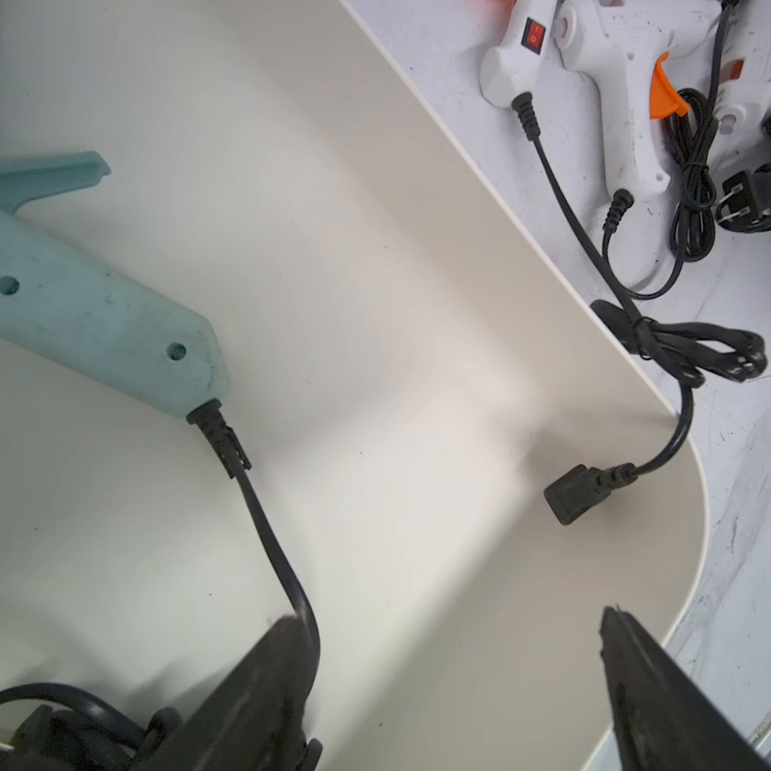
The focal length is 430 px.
Prompt: Tell me the gap between the fingertips and the larger white glue gun @ column 613, row 41. Round it.
Response: Around 10 in.

